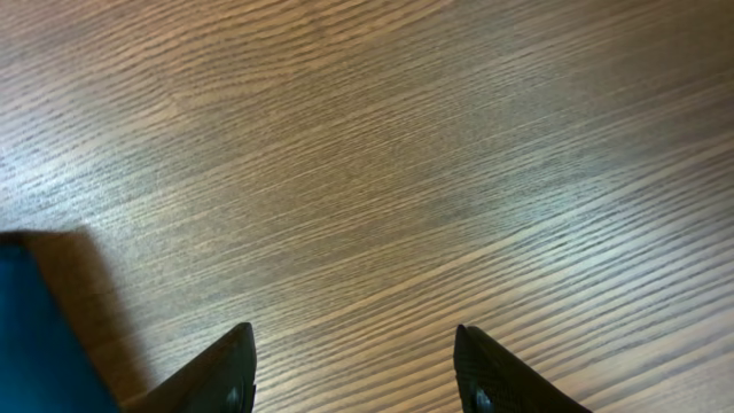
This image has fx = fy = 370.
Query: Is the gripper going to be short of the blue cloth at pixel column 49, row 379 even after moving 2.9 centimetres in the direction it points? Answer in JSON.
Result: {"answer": true}
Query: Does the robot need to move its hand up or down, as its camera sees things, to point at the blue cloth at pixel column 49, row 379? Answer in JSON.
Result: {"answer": "down"}
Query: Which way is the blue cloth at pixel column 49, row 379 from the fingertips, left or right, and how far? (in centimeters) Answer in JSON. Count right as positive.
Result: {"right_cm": -14.9}
